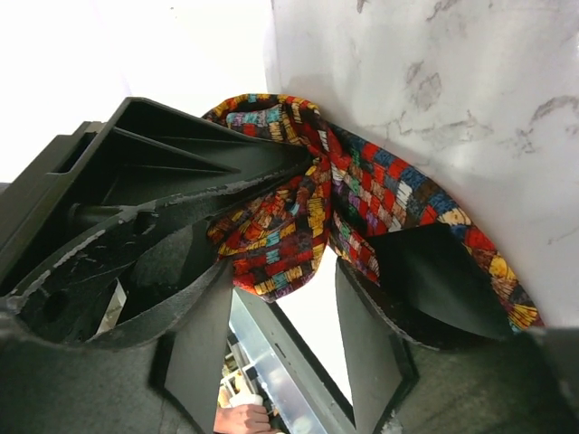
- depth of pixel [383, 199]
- 0.128 m
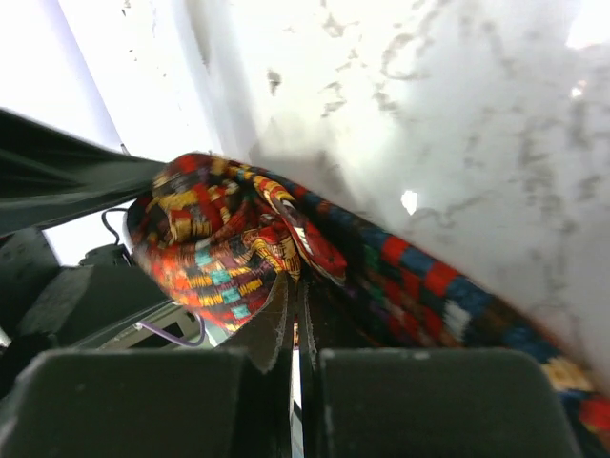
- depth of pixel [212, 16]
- 0.126 m
